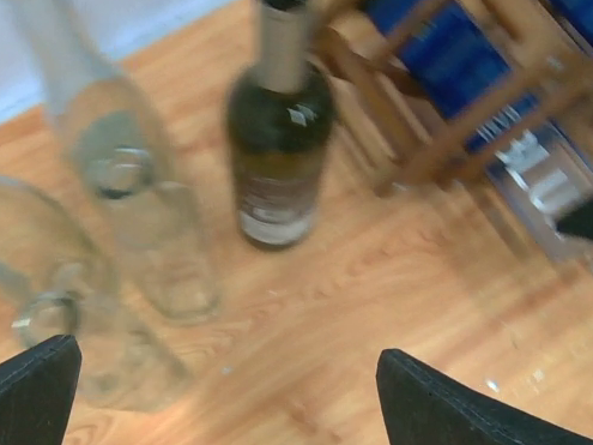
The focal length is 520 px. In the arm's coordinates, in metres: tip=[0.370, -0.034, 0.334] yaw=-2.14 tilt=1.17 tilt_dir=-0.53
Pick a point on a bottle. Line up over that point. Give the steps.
Bottle: pixel (280, 108)
Spot straight below the gripper: (265, 413)
Offset right in the image: about 0.016 m
Offset up in the image: about 0.159 m
Image right, in the arm's axes = (cos(yaw), sin(yaw)) = (cos(-2.14), sin(-2.14)) = (-0.539, -0.842)
Image up, in the arm's axes = (-sin(yaw), cos(yaw)) = (0.842, -0.539)
Move = offset right * image right + offset up * image up = 0.016 * (-0.539, -0.842) + 0.159 * (0.842, -0.539) = (0.125, -0.099) m
Target = tip + move = (0.370, -0.034) + (0.125, -0.099) = (0.495, -0.133) m
Distance to move = sqrt(0.125^2 + (-0.099)^2) = 0.159 m
Lined up to begin with (within 0.02 m)? 0.159 >= 0.02, so no
